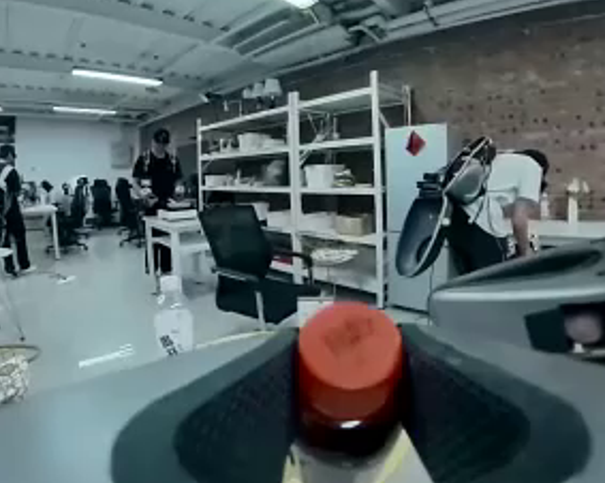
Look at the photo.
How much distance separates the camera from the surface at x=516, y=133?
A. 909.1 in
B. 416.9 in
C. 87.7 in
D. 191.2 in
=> C
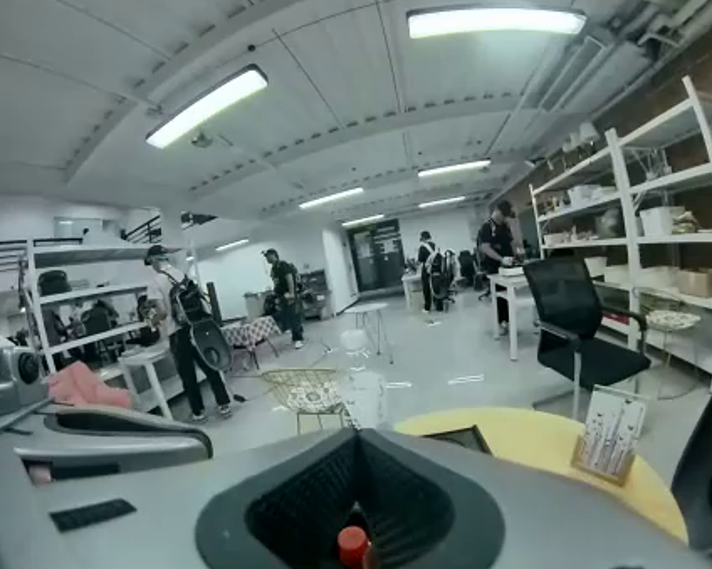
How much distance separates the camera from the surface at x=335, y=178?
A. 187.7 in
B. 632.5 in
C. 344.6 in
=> A
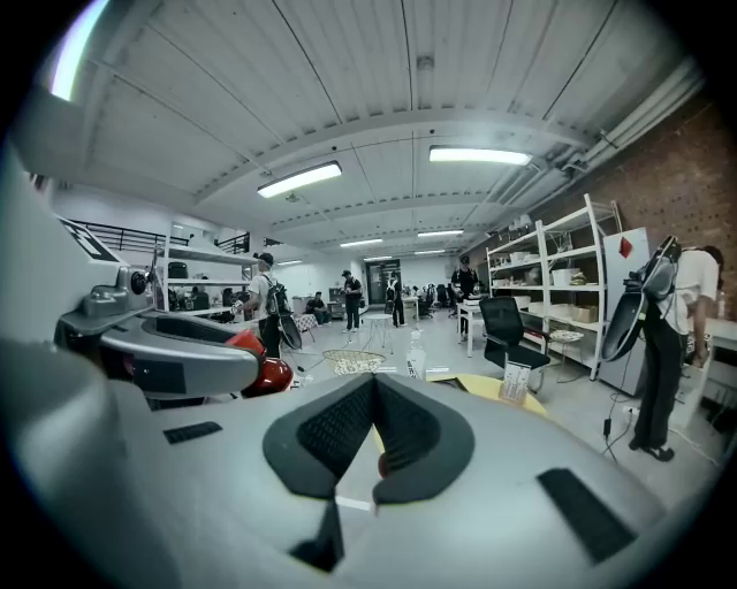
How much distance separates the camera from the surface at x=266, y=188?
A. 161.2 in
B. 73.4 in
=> B
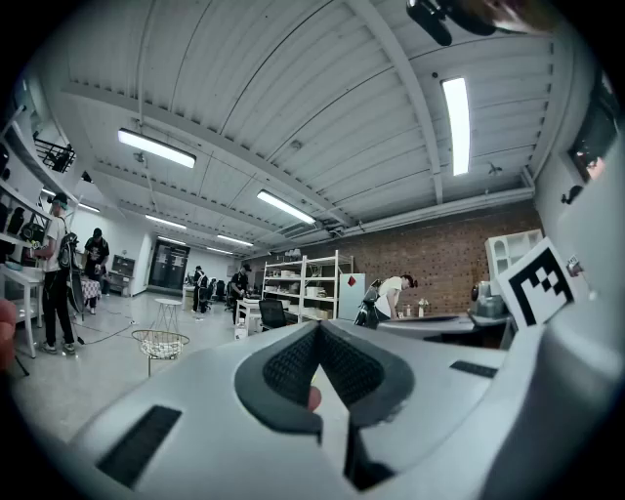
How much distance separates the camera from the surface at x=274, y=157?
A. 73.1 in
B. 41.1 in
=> A
